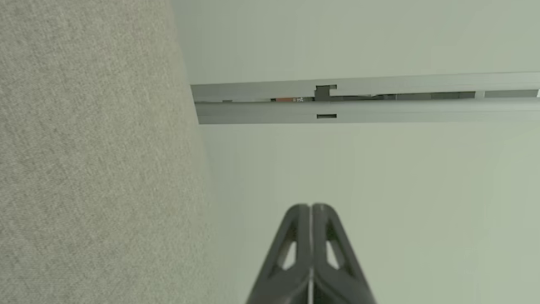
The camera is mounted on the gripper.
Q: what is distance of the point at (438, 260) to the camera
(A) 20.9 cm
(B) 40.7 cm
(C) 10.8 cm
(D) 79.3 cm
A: (D)
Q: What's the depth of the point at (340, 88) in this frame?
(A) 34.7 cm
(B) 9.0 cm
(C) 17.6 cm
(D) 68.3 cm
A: (D)
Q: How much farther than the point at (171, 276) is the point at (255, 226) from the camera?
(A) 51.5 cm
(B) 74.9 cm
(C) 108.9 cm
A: (A)
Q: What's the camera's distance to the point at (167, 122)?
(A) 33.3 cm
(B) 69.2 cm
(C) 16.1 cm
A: (A)
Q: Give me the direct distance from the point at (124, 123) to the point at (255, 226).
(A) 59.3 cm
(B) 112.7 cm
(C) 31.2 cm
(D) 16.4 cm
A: (A)
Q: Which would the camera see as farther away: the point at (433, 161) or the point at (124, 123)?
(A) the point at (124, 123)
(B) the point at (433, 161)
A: (B)
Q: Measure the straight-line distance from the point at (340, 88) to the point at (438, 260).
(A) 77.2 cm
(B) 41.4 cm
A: (B)
